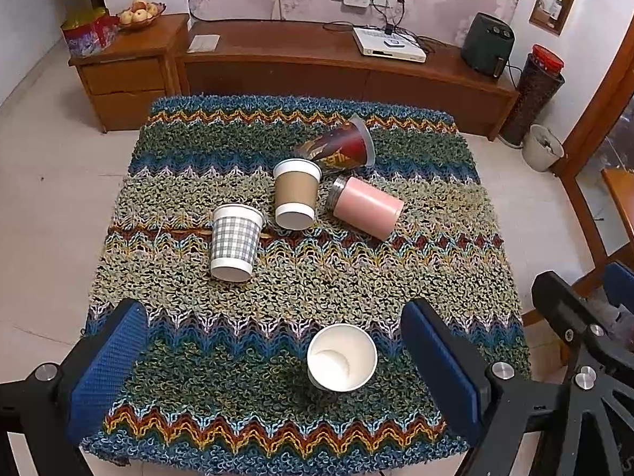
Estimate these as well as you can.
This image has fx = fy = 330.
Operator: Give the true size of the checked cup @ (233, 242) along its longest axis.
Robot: 4.0 inches.
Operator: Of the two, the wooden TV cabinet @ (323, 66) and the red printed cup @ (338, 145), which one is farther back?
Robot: The wooden TV cabinet.
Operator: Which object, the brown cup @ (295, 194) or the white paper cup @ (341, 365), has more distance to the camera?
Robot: The brown cup.
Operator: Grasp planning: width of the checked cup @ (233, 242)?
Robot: 2.3 inches.
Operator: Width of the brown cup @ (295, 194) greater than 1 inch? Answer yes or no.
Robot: Yes.
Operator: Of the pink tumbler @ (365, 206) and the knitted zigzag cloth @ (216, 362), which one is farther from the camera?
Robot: The pink tumbler.
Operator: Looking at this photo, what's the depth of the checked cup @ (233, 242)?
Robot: 16.0 inches.
